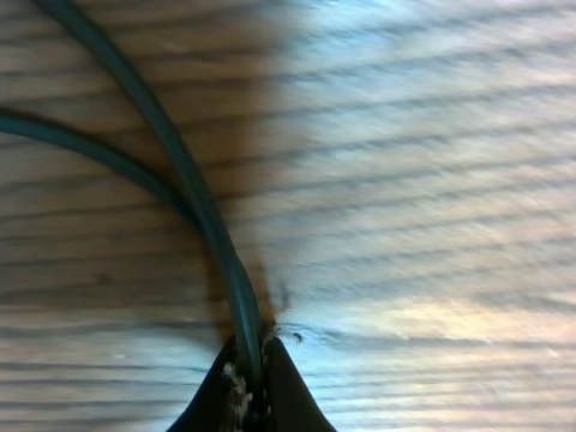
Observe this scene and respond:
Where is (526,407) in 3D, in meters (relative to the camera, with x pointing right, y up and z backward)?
(0.071, -0.057, -0.120)

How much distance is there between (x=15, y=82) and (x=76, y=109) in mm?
11

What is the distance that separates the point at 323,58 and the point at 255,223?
1.42 inches

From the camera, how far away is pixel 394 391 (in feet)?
0.360

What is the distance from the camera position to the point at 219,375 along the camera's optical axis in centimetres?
7.0

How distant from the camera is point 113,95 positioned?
70 mm

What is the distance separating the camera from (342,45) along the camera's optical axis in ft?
0.244

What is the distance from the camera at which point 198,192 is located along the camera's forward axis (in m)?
0.078

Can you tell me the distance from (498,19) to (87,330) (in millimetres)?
109

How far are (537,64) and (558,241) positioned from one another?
0.144ft

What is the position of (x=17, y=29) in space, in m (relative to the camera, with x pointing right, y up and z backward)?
(-0.047, 0.033, -0.064)

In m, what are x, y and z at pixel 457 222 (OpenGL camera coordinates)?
(0.039, -0.002, -0.093)

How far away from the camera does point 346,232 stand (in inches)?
3.51

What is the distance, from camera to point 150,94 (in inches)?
2.78

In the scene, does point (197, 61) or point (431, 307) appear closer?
point (197, 61)

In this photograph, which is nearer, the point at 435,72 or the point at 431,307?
the point at 435,72

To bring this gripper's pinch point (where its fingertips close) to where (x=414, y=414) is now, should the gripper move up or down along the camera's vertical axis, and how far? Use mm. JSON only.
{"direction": "down", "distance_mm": 23}

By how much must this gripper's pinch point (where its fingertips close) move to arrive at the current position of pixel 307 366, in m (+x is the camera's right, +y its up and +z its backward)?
(0.013, -0.005, -0.007)

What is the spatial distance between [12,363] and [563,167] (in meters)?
0.136

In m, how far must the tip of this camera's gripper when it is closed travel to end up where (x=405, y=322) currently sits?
0.038

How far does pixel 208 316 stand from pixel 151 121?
1.82 inches

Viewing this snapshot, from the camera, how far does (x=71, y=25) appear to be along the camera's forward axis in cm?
6.4

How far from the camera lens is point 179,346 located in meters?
0.093

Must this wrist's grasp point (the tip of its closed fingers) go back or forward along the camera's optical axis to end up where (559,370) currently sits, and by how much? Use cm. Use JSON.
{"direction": "forward", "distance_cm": 2.2}
